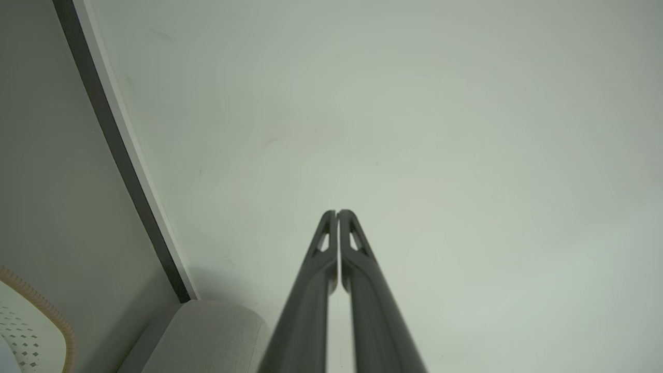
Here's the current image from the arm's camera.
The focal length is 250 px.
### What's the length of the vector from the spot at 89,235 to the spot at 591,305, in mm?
1464

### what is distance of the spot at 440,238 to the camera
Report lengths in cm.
68.1

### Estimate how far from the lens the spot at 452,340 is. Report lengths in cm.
92.4

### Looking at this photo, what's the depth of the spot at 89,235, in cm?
51.3

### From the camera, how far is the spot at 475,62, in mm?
470

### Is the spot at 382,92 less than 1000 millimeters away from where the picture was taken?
yes

